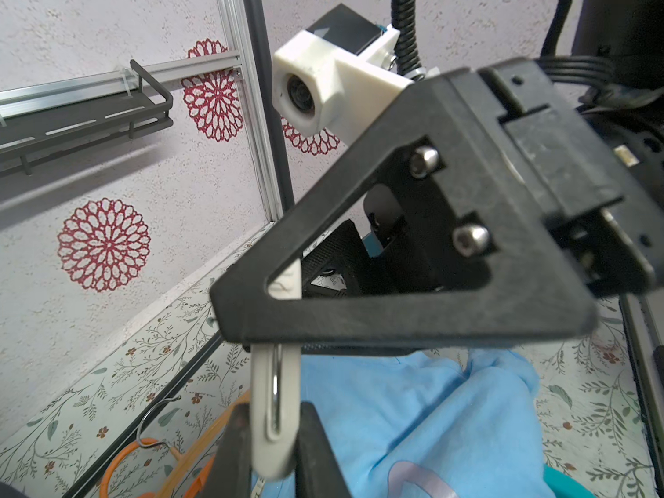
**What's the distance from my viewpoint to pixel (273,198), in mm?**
Approx. 850 mm.

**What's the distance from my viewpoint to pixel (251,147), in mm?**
Approx. 778 mm.

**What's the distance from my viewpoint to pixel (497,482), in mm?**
Approx. 197 mm.

